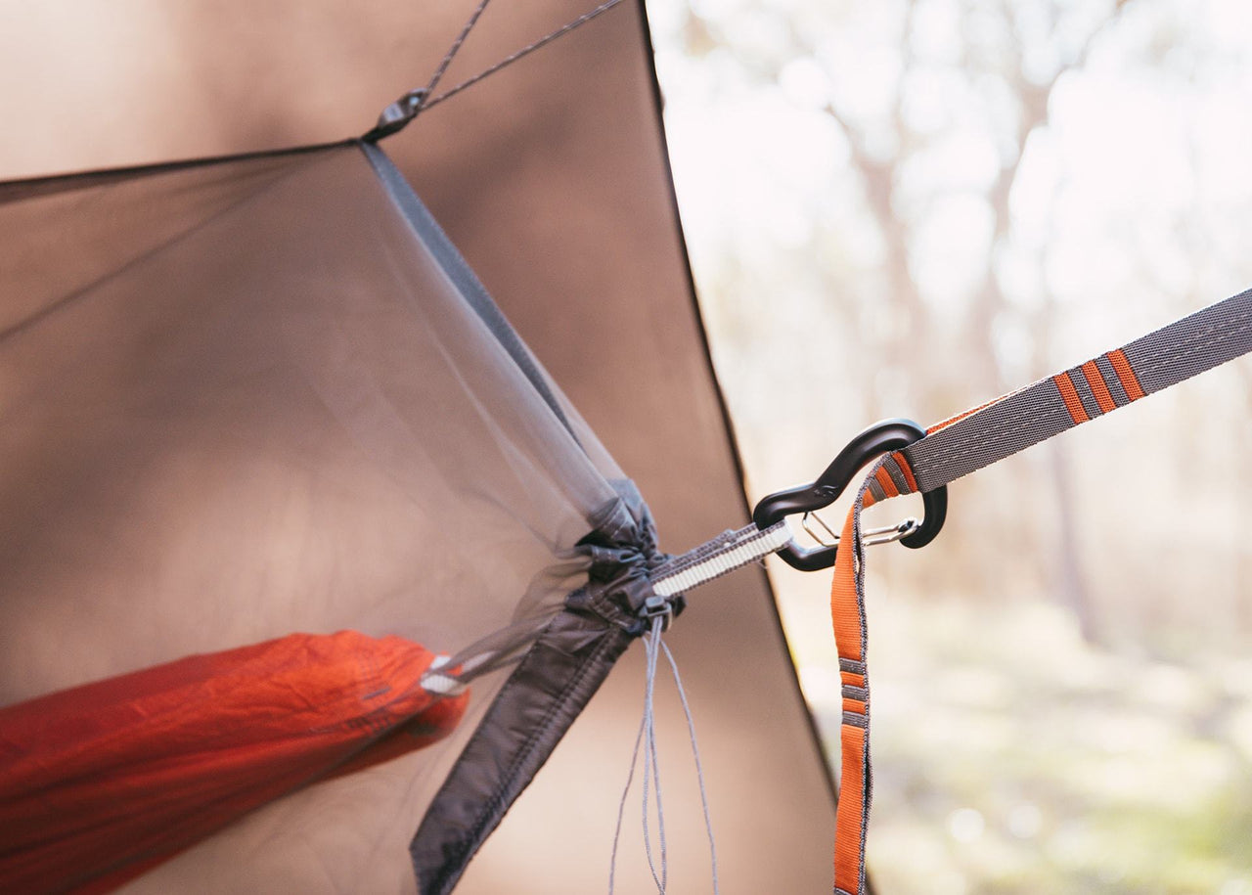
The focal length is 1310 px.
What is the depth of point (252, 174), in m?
0.725
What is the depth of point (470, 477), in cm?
66.8
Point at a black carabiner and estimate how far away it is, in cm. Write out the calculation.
Location: (835, 487)
Edge pixels: (758, 527), (925, 432)
Size in pixels = √((925 − 758)² + (527 − 432)²) = 192 px
Physical size ≈ 8.8 cm
Distance = focal length × physical size / size in pixels = 1310 × 8.8 / 192 = 60.0 cm
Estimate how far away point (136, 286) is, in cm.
68.4
